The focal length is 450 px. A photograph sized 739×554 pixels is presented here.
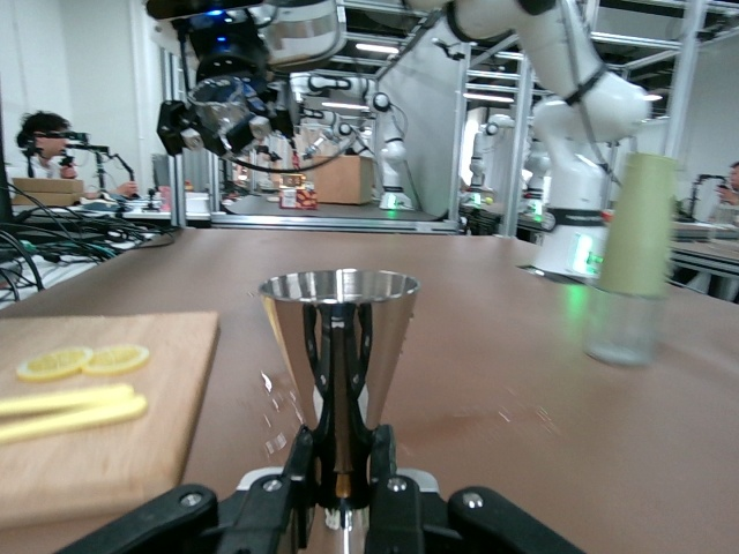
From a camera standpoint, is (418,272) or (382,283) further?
(418,272)

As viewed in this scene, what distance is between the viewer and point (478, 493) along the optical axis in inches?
4.32

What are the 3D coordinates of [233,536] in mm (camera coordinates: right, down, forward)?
(-28, 52, 90)

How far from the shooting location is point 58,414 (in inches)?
12.16

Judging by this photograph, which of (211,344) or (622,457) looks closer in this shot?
(622,457)

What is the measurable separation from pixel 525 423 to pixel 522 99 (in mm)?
1481

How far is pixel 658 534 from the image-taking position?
25.8cm

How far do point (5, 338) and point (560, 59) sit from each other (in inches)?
32.91

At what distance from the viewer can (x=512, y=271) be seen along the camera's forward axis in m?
1.032

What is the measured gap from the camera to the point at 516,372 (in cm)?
47.5

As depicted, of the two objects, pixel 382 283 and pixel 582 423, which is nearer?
pixel 382 283

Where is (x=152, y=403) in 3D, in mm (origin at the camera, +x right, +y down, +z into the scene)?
(-168, 93, 339)

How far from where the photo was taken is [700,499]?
0.953 ft

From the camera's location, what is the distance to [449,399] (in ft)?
1.334

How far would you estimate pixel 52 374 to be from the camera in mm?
368

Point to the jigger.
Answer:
(336, 328)

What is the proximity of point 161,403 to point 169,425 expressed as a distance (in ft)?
0.113

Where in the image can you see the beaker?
(225, 104)

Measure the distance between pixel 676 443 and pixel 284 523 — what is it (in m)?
0.371
